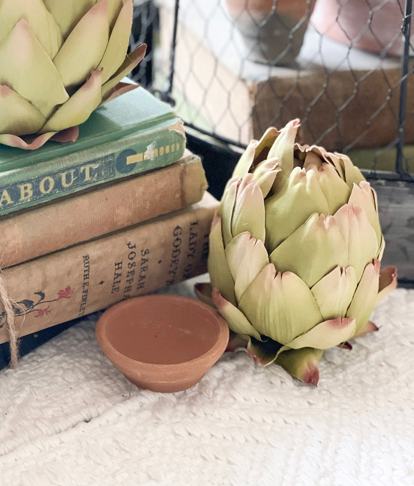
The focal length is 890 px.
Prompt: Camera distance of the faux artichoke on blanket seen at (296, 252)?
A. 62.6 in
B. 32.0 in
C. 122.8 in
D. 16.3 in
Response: D.

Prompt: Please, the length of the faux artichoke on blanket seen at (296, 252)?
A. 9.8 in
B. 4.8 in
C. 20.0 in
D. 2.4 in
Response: B.

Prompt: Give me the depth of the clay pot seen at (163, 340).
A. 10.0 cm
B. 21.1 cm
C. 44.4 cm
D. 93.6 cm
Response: C.

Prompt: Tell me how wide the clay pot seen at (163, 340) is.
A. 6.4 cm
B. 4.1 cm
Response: A.

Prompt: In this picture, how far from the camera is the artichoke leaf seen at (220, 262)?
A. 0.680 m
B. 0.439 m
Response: B.

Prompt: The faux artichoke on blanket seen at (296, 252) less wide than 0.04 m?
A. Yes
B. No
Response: B.

